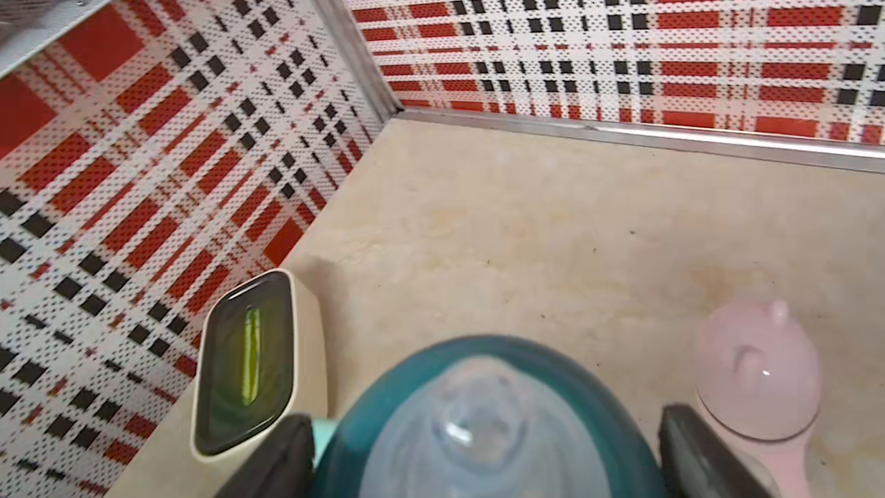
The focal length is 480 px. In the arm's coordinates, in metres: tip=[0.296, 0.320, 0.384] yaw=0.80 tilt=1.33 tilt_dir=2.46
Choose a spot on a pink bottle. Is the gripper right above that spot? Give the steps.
Pink bottle: pixel (755, 351)
Where the gripper would land: (484, 453)
Gap right in the image: about 0.096 m
Gap up in the image: about 0.104 m
Image right, in the arm's axes = (cos(yaw), sin(yaw)) = (cos(0.80), sin(0.80)) = (0.697, 0.717)
Image up, in the arm's axes = (-sin(yaw), cos(yaw)) = (-0.717, 0.697)
Move = gap right * image right + gap up * image up = 0.096 * (0.697, 0.717) + 0.104 * (-0.717, 0.697) = (-0.008, 0.141) m
Goal = tip + move = (0.296, 0.320) + (-0.008, 0.141) = (0.288, 0.461) m
Length of the move = sqrt((-0.008)^2 + 0.141^2) = 0.141 m
Lined up (within 0.02 m)? 0.141 >= 0.02, so no
